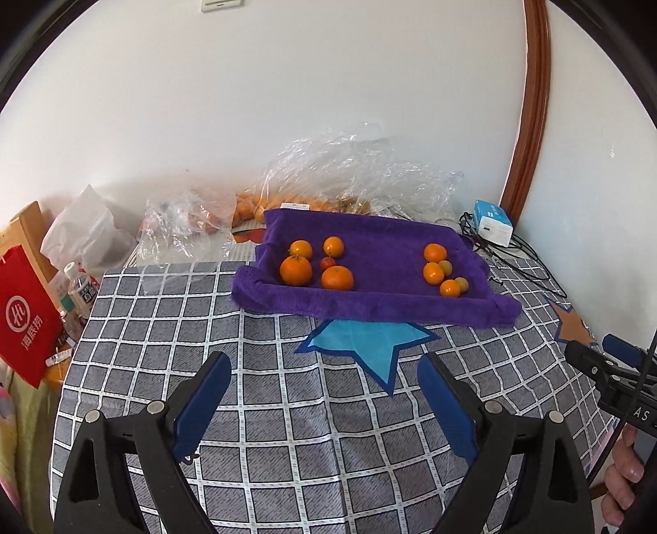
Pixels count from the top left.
- The table at pixel <287, 431> to the spot at pixel <200, 357>, how far? Spell it out.
- one hundred twenty-five millimetres
- Camera-to-table at pixel <287, 431> range? Spell it out.
- one hundred ninety-seven millimetres
- When you look at this picture and think about how far things are from the camera, which would you say is nearer, the spot at pixel <362, 72> or the spot at pixel <303, 335>?
- the spot at pixel <303, 335>
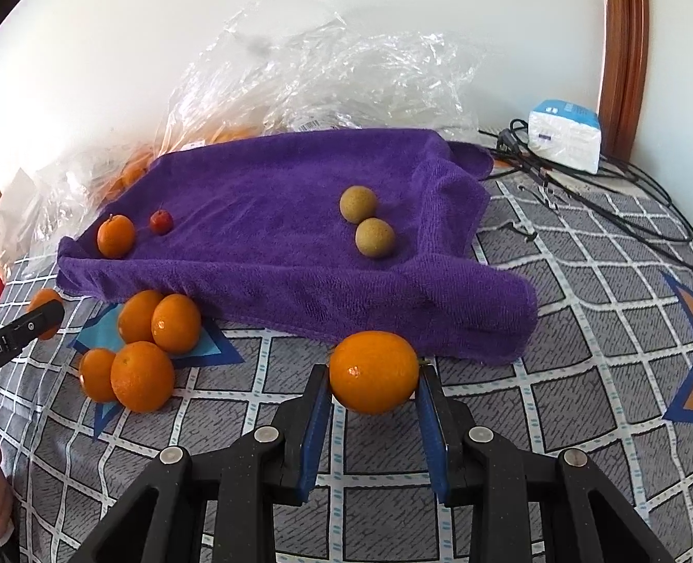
- The spot at pixel <275, 278> to the spot at pixel <442, 528>, how far? Spell it out.
- one hundred thirty-four millimetres
- Camera-to-spot at pixel <486, 260> range? Spell it out.
- one hundred eighty-nine millimetres
- When you look at this picture and think about how far things are from the camera, which would you say is nearer, the spot at pixel <442, 528> or the blue star at pixel <198, 351>?
- the spot at pixel <442, 528>
